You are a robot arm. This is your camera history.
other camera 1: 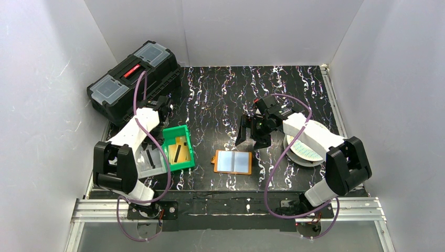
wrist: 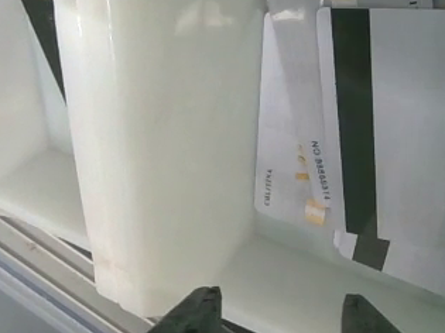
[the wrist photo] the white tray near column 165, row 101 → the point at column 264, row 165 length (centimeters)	7.2
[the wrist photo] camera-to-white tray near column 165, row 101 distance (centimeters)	18.1
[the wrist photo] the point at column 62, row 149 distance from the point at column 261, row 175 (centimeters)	11.5
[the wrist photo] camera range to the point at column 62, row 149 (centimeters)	31.1
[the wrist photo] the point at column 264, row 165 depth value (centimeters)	24.2
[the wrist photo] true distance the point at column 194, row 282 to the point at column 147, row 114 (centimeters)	8.1
